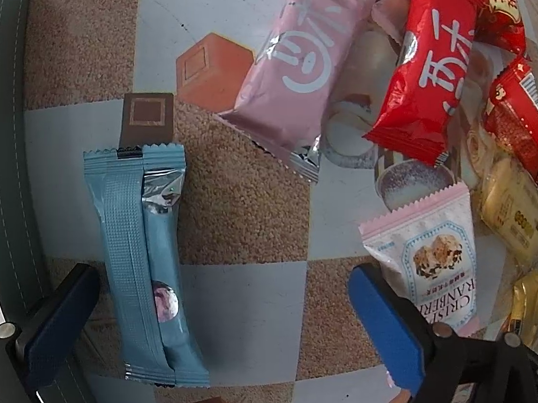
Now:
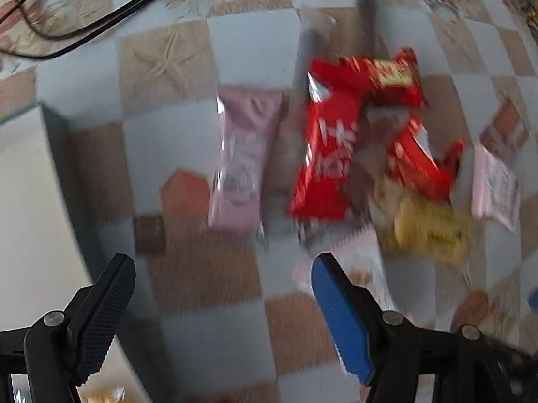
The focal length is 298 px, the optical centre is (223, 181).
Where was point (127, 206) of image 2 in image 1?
[122, 78]
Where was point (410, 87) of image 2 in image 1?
[517, 25]
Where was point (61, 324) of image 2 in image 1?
on the gripper
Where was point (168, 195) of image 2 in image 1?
[188, 69]
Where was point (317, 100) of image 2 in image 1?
out of view
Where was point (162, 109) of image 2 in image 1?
out of view
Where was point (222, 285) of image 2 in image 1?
[249, 228]
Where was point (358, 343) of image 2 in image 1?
on the gripper
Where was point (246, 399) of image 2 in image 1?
out of view
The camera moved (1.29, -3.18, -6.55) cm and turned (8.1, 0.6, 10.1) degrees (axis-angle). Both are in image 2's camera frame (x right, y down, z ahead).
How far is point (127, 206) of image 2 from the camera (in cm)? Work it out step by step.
Same point in image 1: (122, 78)
Lens distortion: too large to triangulate
Depth by eye ≈ 17.3 cm
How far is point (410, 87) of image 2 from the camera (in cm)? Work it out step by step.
Same point in image 1: (517, 25)
Lens distortion: too large to triangulate
Depth by eye ≈ 15.4 cm
